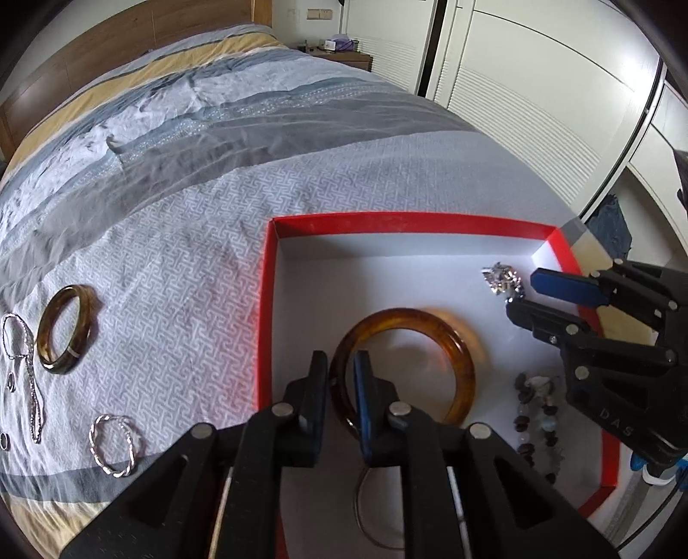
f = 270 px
Point [402, 423] is how far from the camera in meters? Return JSON.
=> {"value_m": 0.070}
Could you check if point [166, 169] is closer to the camera than 0.09 meters? Return JSON.
=> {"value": false}
From where the camera is, is point [419, 436] the more distant one compared to point [308, 293]? Return JSON.
=> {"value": false}
Looking at this photo, what's the depth of point [491, 191] in meters? Return JSON.
=> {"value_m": 0.216}
For this image, determine the depth of point [549, 293]. [meters] Return JSON.
=> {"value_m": 0.136}
Would you say point [438, 98] sits under 2 meters away from the camera? Return JSON.
=> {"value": true}
Point [402, 423] is how far from point [549, 293] in meters? Return JSON.
=> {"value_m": 0.143}
what's the real distance point [491, 191] to point [166, 169]
[meters] Return JSON.
=> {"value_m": 0.324}
